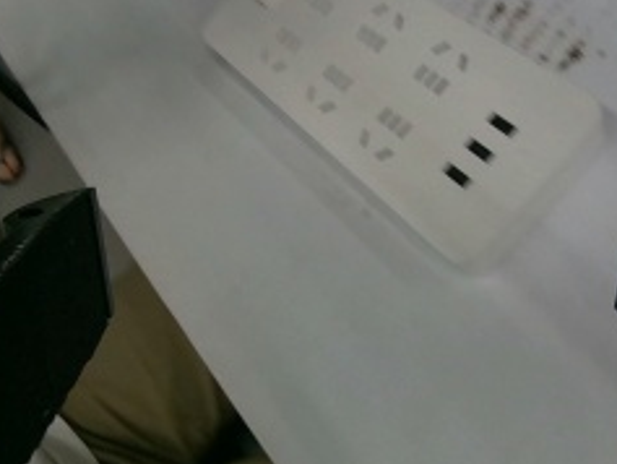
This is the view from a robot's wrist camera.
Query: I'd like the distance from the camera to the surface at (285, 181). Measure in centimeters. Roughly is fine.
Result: Somewhere near 32cm.
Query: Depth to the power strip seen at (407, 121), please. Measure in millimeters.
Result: That's 257mm.
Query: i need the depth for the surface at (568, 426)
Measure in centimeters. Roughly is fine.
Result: The camera is 22cm from the surface at (568, 426).
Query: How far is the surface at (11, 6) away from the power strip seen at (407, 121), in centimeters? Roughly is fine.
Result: roughly 42cm
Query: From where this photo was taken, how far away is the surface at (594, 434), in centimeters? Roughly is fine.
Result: Roughly 22cm from the viewpoint.
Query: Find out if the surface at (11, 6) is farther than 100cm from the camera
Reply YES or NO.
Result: NO.
